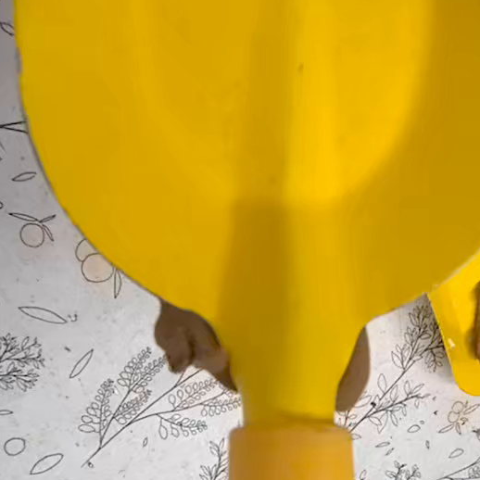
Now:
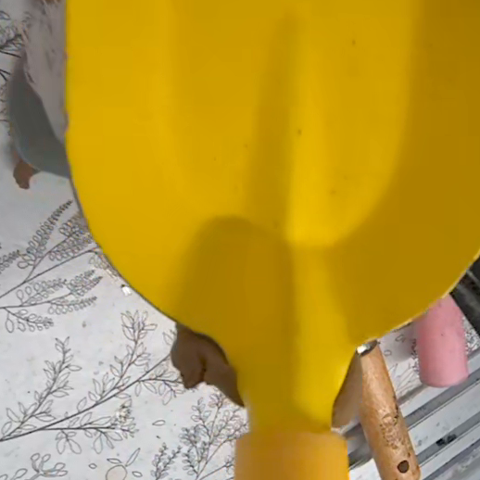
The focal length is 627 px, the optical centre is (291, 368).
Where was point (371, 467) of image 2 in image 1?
out of view
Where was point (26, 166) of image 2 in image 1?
hidden
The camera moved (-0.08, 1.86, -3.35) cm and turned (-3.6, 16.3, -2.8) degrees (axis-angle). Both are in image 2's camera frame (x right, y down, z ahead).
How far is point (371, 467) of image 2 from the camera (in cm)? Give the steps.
Match in image 1: out of view, so can't triangulate
Depth by eye ≈ 36.3 cm
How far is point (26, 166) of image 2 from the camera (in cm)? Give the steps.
Match in image 1: hidden, so can't triangulate
Depth by eye ≈ 21.5 cm
